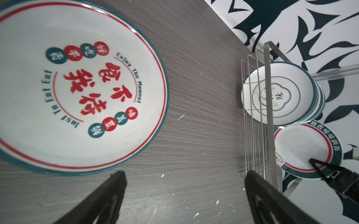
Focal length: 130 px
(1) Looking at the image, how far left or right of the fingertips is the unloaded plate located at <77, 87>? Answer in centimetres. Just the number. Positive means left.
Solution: +13.6
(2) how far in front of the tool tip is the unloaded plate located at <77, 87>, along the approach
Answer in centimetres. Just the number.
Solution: 9.6
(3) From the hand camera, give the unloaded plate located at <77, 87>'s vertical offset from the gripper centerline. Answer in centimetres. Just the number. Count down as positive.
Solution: -3.6
